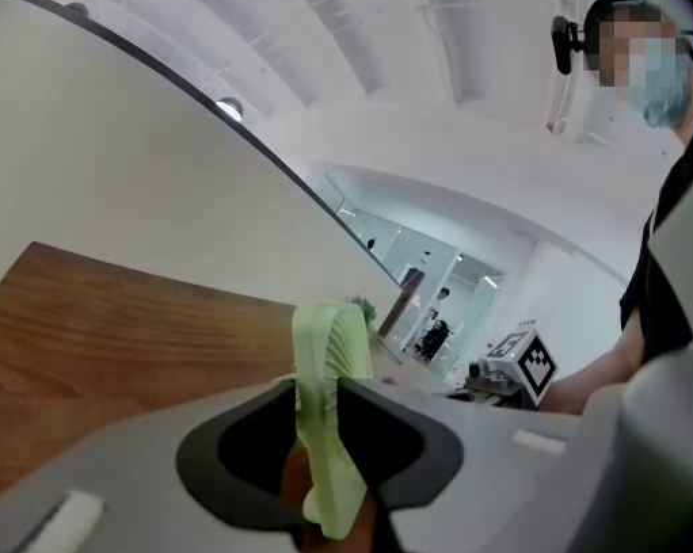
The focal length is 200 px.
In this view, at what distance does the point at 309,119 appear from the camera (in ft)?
11.194

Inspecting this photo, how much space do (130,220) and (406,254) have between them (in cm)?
424.5

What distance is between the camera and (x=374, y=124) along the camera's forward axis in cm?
269.6

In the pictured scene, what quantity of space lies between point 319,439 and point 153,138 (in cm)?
36.3

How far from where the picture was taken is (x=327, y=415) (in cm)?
11.0

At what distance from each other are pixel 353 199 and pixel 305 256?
4366 mm

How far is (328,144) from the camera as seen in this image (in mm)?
3019

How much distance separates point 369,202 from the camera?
435.5 cm

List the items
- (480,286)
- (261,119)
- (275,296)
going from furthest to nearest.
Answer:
(261,119), (480,286), (275,296)

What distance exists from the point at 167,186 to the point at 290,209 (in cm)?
23.2

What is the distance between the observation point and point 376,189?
385.8cm

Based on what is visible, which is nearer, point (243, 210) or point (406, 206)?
point (243, 210)

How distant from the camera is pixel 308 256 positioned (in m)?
0.504

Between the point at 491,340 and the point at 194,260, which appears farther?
the point at 491,340

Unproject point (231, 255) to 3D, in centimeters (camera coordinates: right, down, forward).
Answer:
(-20.8, -4.0, 33.5)

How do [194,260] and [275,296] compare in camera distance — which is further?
[275,296]

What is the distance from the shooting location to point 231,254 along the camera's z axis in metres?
0.333

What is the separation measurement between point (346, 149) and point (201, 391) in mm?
3356

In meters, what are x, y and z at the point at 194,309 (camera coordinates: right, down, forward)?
(-0.210, 0.047, 0.237)

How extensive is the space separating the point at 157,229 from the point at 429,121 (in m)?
3.225

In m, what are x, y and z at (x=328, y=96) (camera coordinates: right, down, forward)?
(-0.238, -3.547, 3.279)

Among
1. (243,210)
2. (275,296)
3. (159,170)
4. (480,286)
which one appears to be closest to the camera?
(159,170)

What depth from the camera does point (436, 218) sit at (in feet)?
12.272
